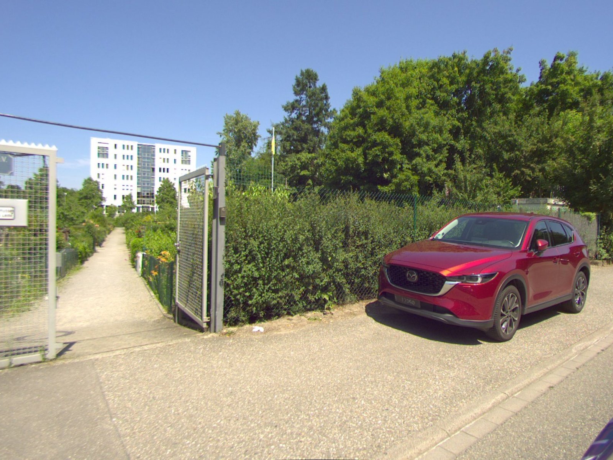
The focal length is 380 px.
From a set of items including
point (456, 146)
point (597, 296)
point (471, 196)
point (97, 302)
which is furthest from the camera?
point (456, 146)

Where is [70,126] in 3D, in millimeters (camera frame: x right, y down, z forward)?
(-2361, -997, 3905)

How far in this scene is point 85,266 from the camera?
22.4 m

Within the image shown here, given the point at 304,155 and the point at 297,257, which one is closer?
the point at 297,257

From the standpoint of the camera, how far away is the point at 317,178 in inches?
1870

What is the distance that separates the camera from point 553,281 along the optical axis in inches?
223

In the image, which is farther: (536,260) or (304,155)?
(304,155)

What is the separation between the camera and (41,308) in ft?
29.8

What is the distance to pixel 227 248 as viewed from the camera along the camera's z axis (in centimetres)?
496

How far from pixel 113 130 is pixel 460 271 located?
14.0ft

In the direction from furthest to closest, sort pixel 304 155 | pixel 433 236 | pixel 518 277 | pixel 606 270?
pixel 304 155 → pixel 606 270 → pixel 433 236 → pixel 518 277

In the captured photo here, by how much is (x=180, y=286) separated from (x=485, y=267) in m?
4.53

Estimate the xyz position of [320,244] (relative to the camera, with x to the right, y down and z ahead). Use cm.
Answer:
(22, 21, 576)

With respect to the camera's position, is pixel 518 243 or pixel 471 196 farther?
pixel 471 196

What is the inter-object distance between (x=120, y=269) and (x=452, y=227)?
19569 millimetres

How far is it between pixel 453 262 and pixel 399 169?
71.1ft

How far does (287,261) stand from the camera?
542cm

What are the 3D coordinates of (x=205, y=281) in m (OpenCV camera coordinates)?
(-1.39, 0.69, 5.35)

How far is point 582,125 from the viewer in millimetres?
13877

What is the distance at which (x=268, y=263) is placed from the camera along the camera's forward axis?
5.20 m

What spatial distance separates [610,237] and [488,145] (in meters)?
14.8

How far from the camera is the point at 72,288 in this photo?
13506mm

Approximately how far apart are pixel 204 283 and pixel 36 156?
7.81 feet
